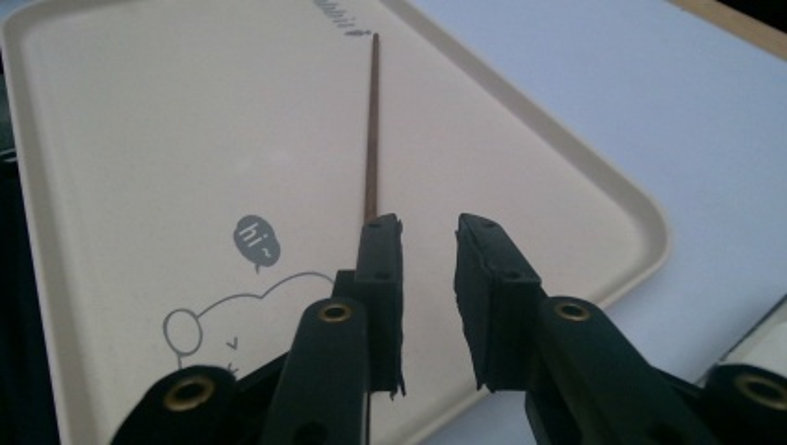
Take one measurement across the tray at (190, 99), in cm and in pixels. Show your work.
Physical size ≈ 30.3 cm
Opposite edges: (30, 221), (663, 221)
Apparent size = 663 - 30 = 633 px
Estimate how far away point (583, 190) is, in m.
0.222
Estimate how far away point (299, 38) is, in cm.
29.5
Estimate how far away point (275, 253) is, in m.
0.190
